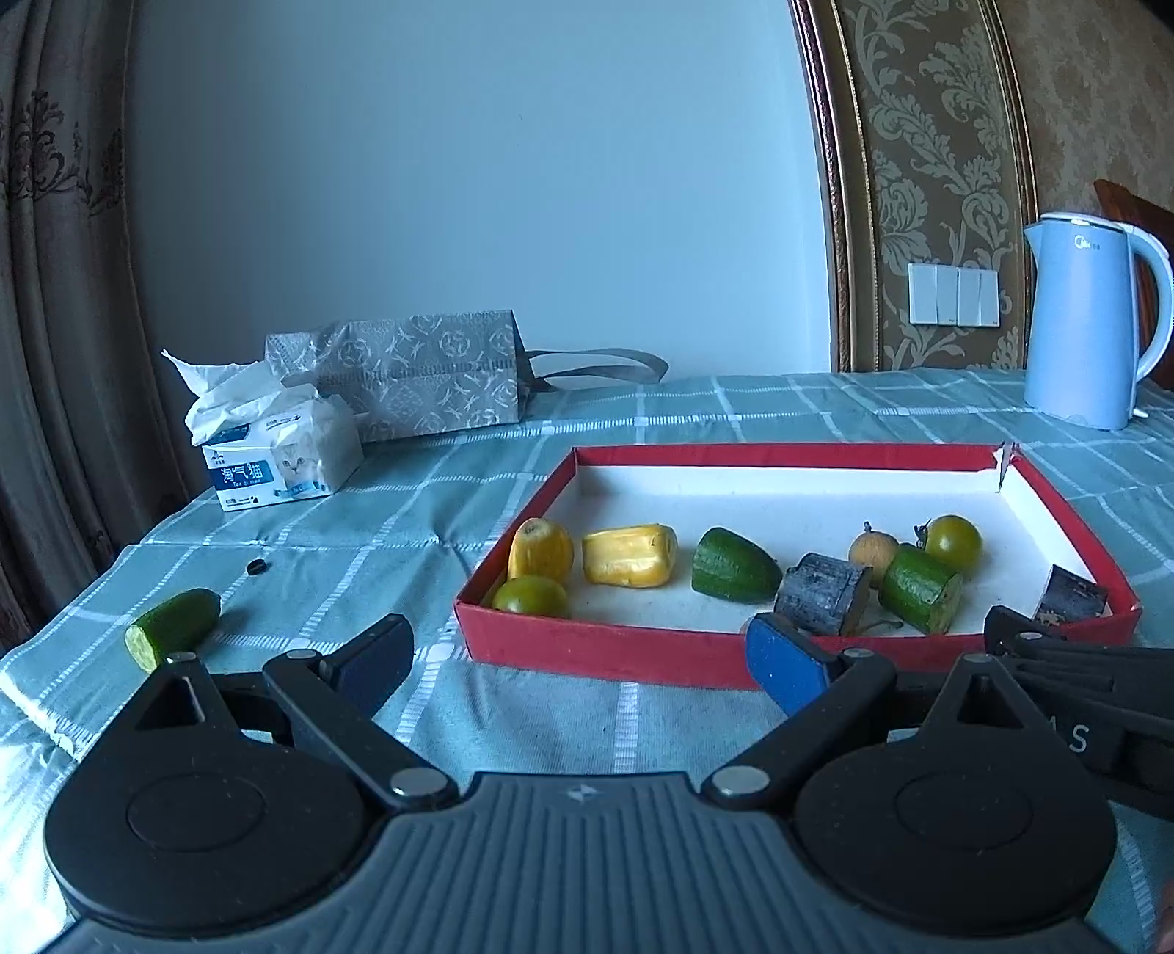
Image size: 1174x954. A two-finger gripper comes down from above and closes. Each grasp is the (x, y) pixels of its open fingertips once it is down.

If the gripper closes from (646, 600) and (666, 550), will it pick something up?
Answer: Yes

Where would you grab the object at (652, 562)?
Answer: [[586, 606], [701, 547]]

